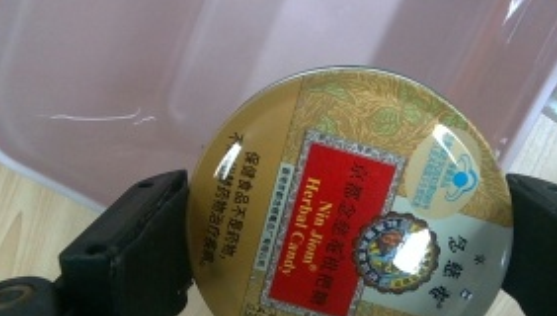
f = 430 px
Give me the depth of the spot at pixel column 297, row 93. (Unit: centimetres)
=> 8.4 centimetres
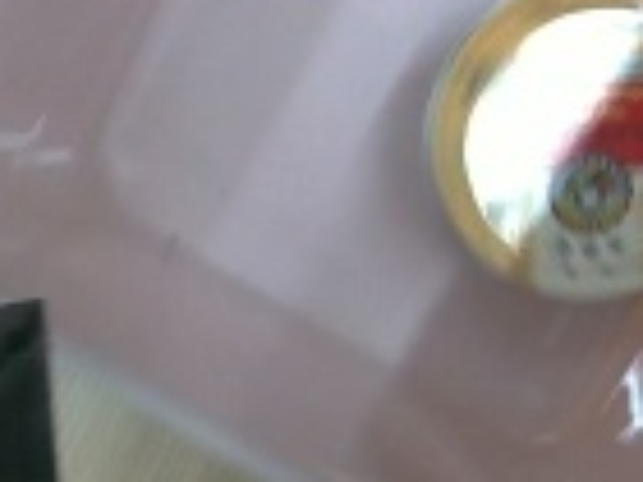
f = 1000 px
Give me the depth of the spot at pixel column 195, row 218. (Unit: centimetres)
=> 25.9 centimetres
